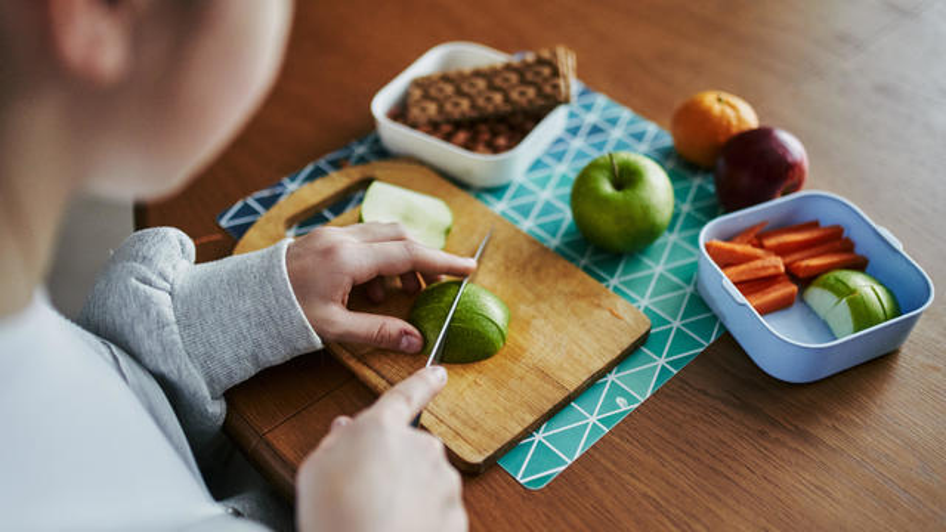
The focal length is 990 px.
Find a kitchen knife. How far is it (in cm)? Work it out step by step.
Location: (450, 316)
Opposite edges: (411, 426), (489, 228)
Apparent size = sqrt((489 - 411)^2 + (426 - 228)^2) = 213 px
True size ≈ 14.6 cm
Depth = focal length * true size / apparent size = 990 * 14.6 / 213 = 67.9 cm
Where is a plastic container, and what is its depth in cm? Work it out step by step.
Location: (798, 324)
Opposite edges: (698, 288), (931, 297)
Apparent size = sqrt((931 - 698)^2 + (297 - 288)^2) = 233 px
True size ≈ 16.3 cm
Depth = focal length * true size / apparent size = 990 * 16.3 / 233 = 69.3 cm
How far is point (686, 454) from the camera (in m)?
0.636
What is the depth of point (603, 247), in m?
0.768
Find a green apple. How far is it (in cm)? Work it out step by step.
Location: (623, 201)
Opposite edges: (572, 210), (673, 192)
Apparent size = sqrt((673 - 572)^2 + (210 - 192)^2) = 103 px
True size ≈ 7.8 cm
Depth = focal length * true size / apparent size = 990 * 7.8 / 103 = 75.0 cm
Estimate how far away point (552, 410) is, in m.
0.657
